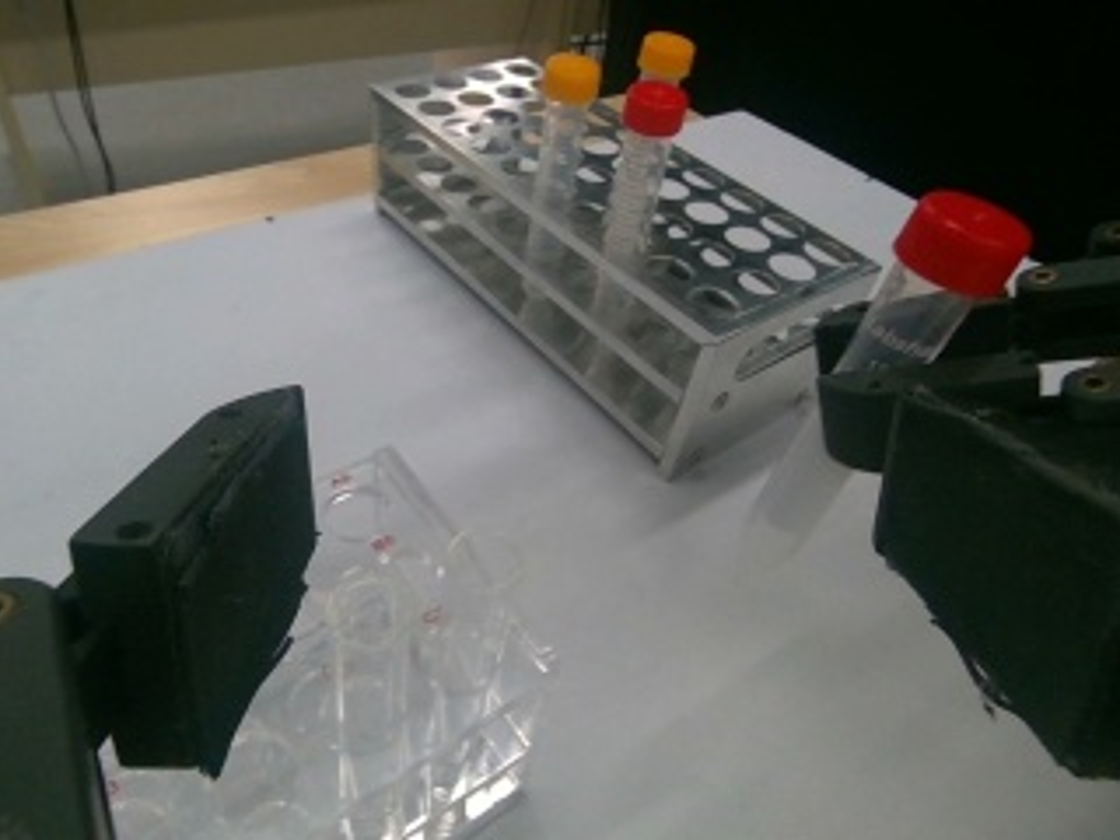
The true width of the red cap near (964, 243) is 0.02 m.
